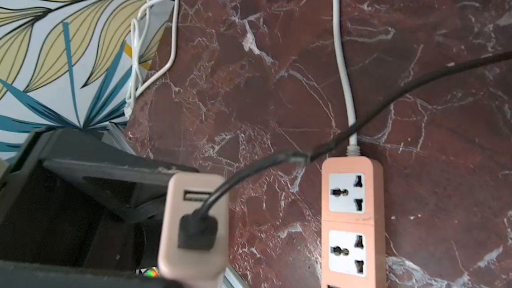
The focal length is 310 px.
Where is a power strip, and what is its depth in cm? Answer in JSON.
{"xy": [352, 225], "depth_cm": 27.5}
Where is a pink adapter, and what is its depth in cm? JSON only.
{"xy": [194, 264], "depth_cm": 11.1}
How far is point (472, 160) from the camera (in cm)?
25.2
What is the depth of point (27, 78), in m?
0.525
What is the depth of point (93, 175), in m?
0.149
